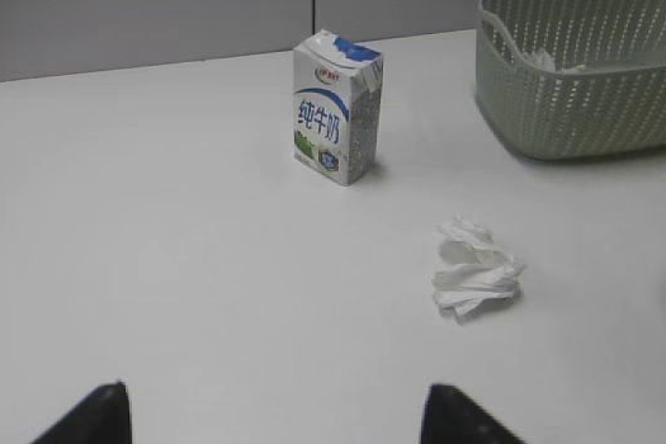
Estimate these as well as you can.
Q: Should the TCP slide left or right to align with the milk carton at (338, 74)?
A: From what I can see, right.
Q: To line the tool tip up with the milk carton, do you move up or down in the image?
A: Up.
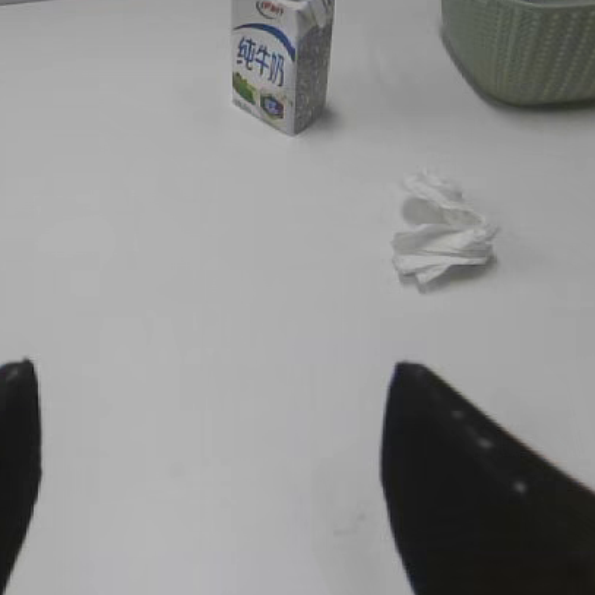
Q: Should the TCP slide left or right to align with the milk carton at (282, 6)?
A: From what I can see, right.
Q: To line the tool tip up with the milk carton, do you move up or down in the image?
A: Up.
